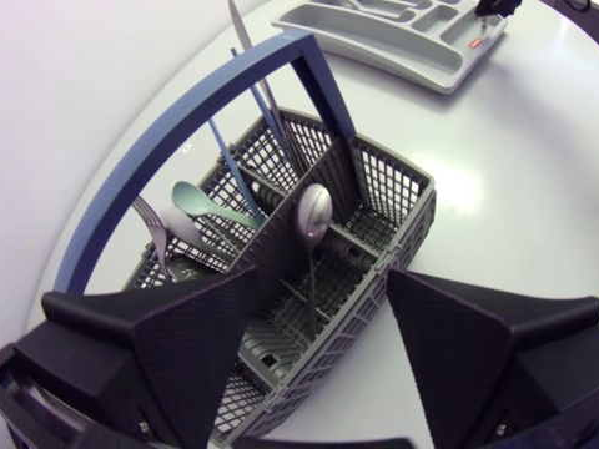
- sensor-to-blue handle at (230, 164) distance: 21.5 cm.
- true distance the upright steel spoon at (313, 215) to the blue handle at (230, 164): 8.4 cm.
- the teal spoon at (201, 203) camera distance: 21.0 cm.
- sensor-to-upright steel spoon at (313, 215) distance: 18.0 cm.
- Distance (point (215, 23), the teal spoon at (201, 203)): 65.6 cm.
